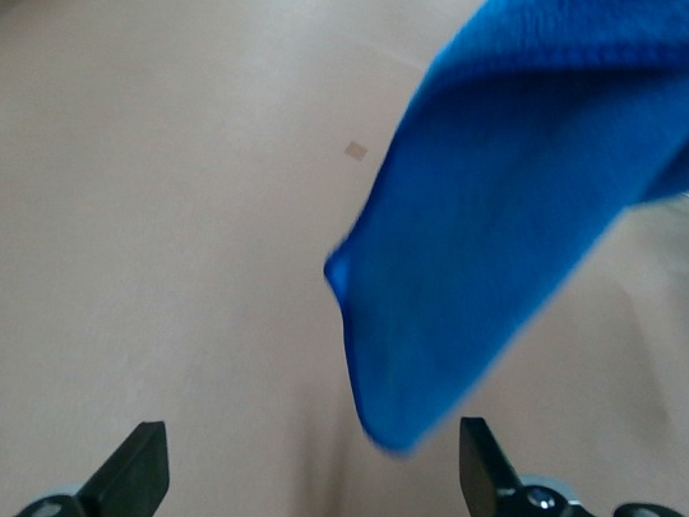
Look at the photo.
Tell me which way, left or right, the TCP should go for the bright blue towel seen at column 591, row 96.
Answer:
right
What forward advance puts the fingertips level with the bright blue towel? A rough figure will do. Write numbers in words.
Answer:
five millimetres
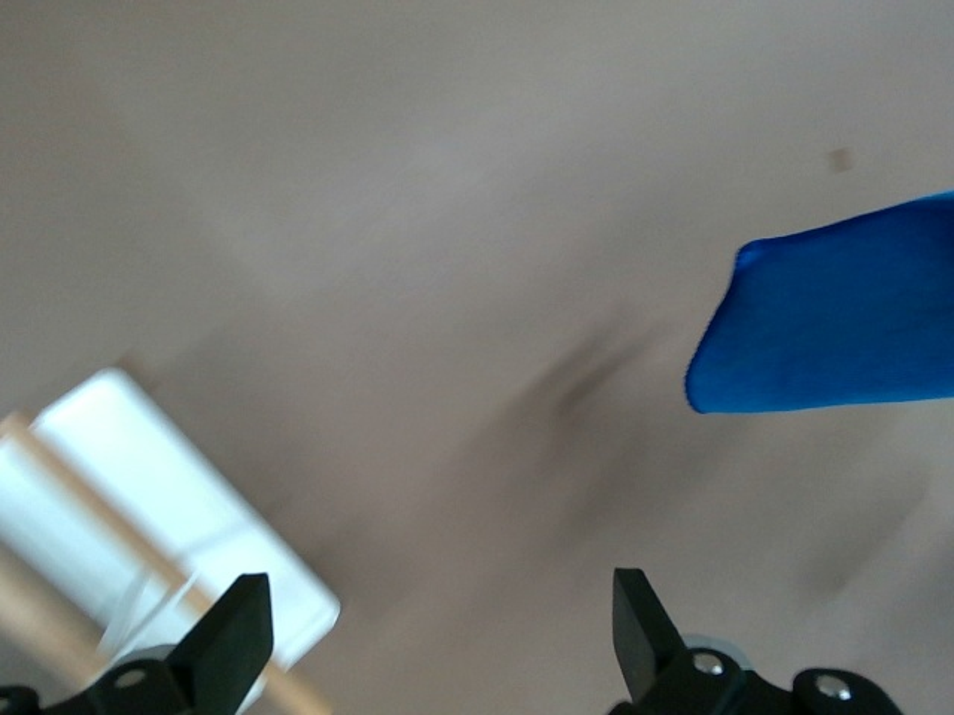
Tell me which way, left or right, the TCP should go for the bright blue towel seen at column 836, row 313.
Answer:
right
What forward advance puts the fingertips level with the bright blue towel? A rough figure will do. Write numbers in words.
Answer:
one hundred forty-four millimetres
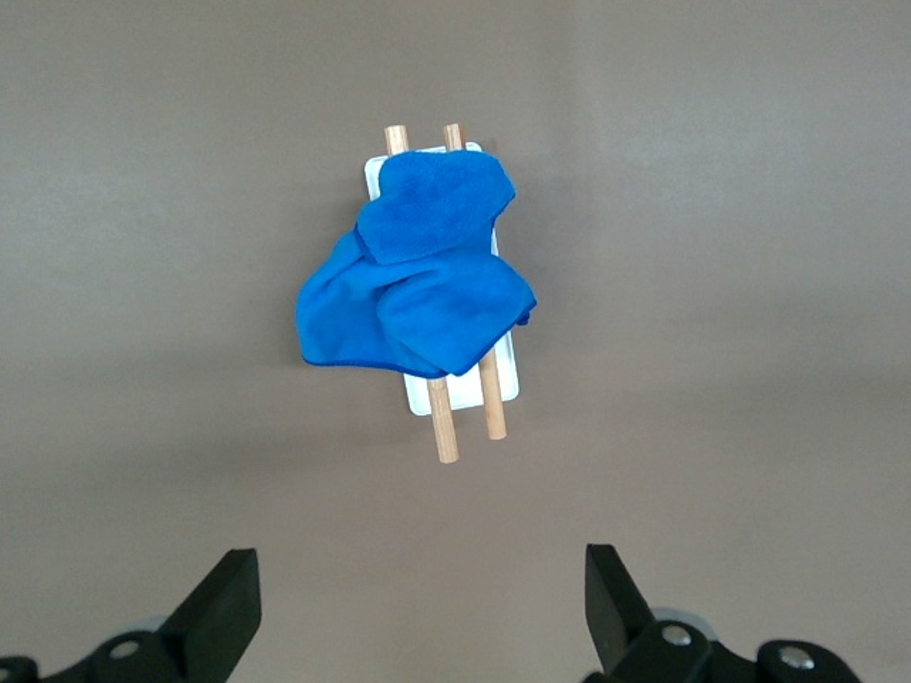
Tell me which way, left or right, the TCP should go for the bright blue towel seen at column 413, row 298.
Answer:
left
What forward advance puts the fingertips level with the bright blue towel? A rough figure will do. Write numbers in words.
Answer:
two hundred nineteen millimetres
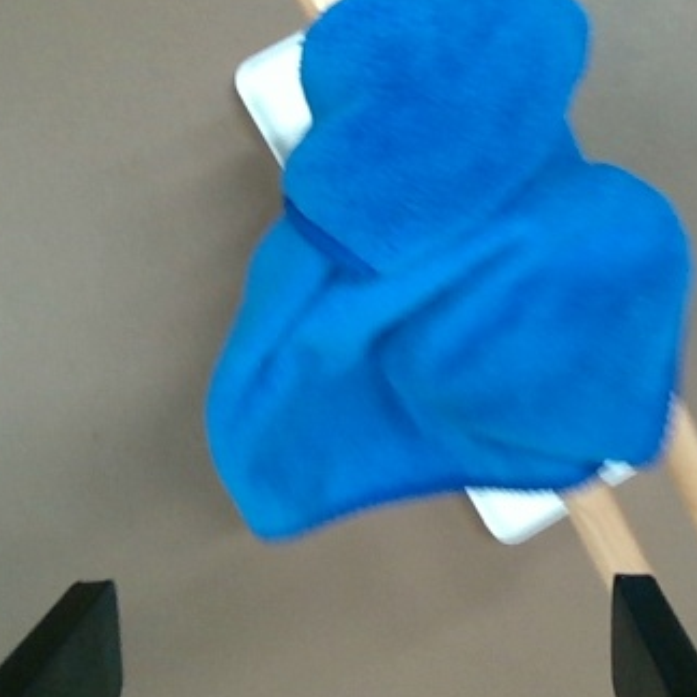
Tell me which way, left or right, the TCP should go for the bright blue towel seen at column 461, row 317.
Answer:
right
What forward advance puts the fingertips level with the bright blue towel? A rough figure will do. Write numbers in words.
Answer:
sixty-nine millimetres
